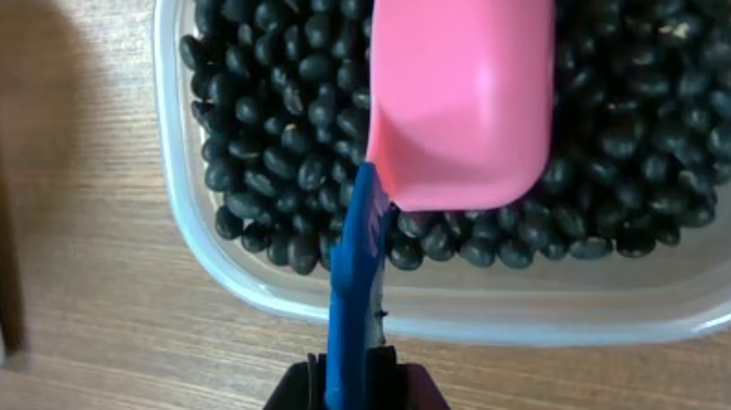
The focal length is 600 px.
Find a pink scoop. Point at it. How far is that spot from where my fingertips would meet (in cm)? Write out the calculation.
Where the fingertips would meet: at (359, 394), depth ~ 9.5 cm
Pink scoop: at (463, 32), depth ~ 12.4 cm
Ahead = object depth - fingertip depth = 12.4 - 9.5 = 2.9 cm
Right of the fingertips ~ 2.2 cm
Down from the fingertips ~ -6.5 cm
Total distance = sqrt(ahead**2 + right**2 + down**2) = sqrt(2.9**2 + 2.2**2 + (-6.5)**2) = 7.4 cm
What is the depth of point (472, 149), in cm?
13.0
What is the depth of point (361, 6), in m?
0.15
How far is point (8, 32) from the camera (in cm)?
28.5
